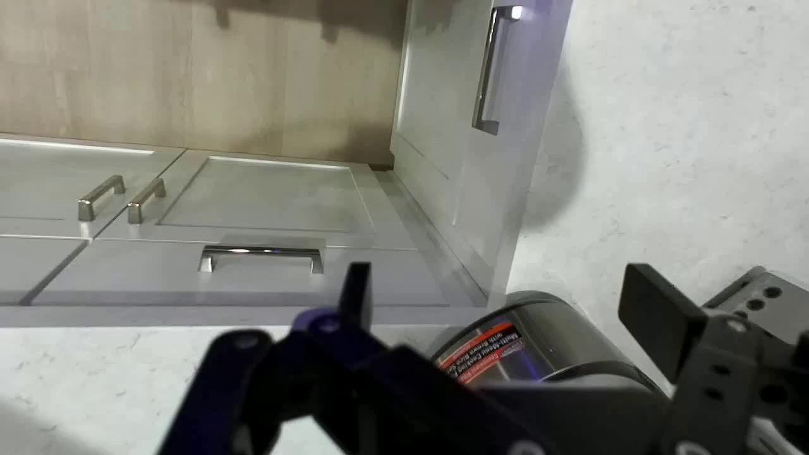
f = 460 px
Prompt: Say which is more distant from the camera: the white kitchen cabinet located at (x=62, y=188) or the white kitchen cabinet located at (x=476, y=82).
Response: Of the white kitchen cabinet located at (x=62, y=188) and the white kitchen cabinet located at (x=476, y=82), the more remote from the camera is the white kitchen cabinet located at (x=62, y=188).

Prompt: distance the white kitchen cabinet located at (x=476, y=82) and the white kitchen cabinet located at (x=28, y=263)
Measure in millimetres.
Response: The real-world distance between the white kitchen cabinet located at (x=476, y=82) and the white kitchen cabinet located at (x=28, y=263) is approximately 572 millimeters.

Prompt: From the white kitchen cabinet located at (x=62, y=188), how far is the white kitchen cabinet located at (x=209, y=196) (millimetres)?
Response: The segment joining the white kitchen cabinet located at (x=62, y=188) and the white kitchen cabinet located at (x=209, y=196) has a length of 217 millimeters.

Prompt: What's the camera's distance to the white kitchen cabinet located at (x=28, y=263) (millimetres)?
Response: The camera depth at the white kitchen cabinet located at (x=28, y=263) is 509 millimeters.

